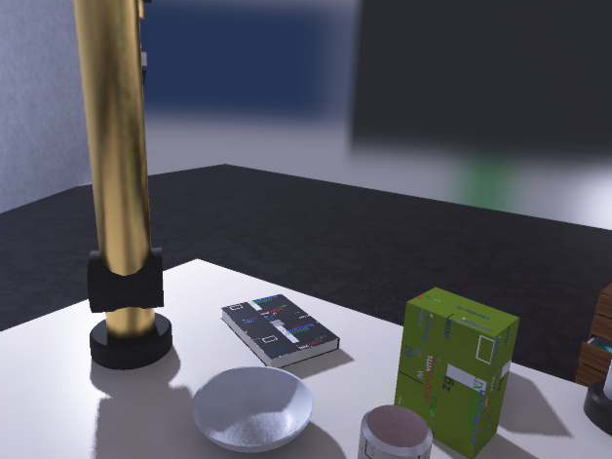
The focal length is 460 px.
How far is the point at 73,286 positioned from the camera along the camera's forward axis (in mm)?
2497

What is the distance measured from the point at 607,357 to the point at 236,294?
4.845ft

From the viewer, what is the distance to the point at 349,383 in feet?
1.997

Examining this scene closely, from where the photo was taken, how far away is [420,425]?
345mm

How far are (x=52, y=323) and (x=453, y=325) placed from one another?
1.983 ft

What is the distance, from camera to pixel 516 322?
486 millimetres

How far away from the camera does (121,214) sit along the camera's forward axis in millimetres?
552

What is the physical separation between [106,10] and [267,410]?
47.1 centimetres

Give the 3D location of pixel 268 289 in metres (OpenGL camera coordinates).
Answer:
(-0.072, -0.116, -0.874)

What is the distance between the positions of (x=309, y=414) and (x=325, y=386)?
0.104 m

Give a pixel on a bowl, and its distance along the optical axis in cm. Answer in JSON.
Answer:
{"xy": [252, 408], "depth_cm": 54.5}

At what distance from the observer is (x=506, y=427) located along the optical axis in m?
0.544

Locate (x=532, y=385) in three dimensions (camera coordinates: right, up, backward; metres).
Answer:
(0.309, -0.213, -0.626)

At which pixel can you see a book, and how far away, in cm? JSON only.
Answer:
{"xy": [279, 330], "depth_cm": 69.1}

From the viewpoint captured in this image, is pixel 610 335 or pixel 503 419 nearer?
pixel 503 419

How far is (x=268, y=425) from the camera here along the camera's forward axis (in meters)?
0.520

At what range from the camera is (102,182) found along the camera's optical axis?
1.751ft

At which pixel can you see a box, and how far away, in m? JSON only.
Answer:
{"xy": [455, 367], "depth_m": 0.484}

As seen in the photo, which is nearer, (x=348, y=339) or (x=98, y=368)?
(x=98, y=368)
